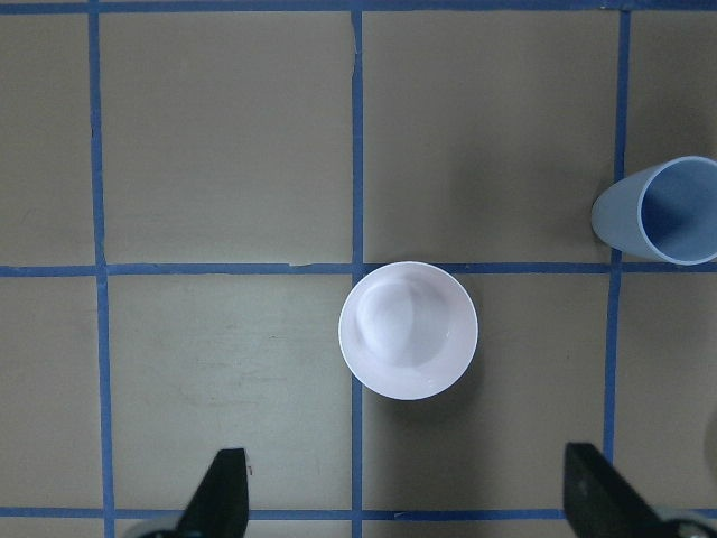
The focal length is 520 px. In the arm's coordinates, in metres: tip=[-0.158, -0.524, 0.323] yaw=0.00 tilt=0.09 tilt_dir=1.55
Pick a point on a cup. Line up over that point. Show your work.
Cup: at (655, 215)
Going straight down, the gripper lands at: (377, 324)
Gap right in the picture: about 0.250 m
Gap up in the picture: about 0.096 m
Picture right, in the arm's axes = (cos(yaw), sin(yaw)) = (cos(0.00), sin(0.00)) = (1.000, 0.000)
Picture up, in the arm's axes = (-sin(yaw), cos(yaw)) = (0.000, 1.000)
Move = gap right * picture right + gap up * picture up = 0.250 * (1.000, 0.000) + 0.096 * (0.000, 1.000) = (0.250, 0.096) m
New position = tip + move = (-0.158, -0.524) + (0.250, 0.096) = (0.092, -0.428) m
Distance to move = sqrt(0.250^2 + 0.096^2) = 0.268 m
Lined up before the move (within 0.02 m)? 0.268 >= 0.02, so no
